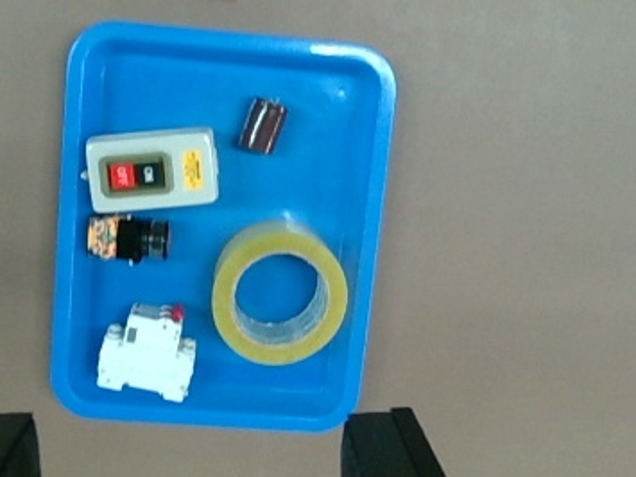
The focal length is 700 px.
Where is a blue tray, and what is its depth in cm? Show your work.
Location: (135, 78)
Edges: (199, 423), (236, 34)
Apparent size = sqrt((236 - 199)**2 + (423 - 34)**2) = 391 px
Physical size ~ 33.0 cm
Depth = focal length * physical size / apparent size = 700 * 33.0 / 391 = 59.1 cm
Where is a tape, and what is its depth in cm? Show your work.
Location: (278, 343)
Edges: (279, 221), (279, 364)
Apparent size = 364 - 221 = 143 px
Physical size ~ 11.9 cm
Depth = focal length * physical size / apparent size = 700 * 11.9 / 143 = 58.3 cm
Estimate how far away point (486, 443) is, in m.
0.643
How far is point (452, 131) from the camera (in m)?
0.597
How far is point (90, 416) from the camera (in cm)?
59.2
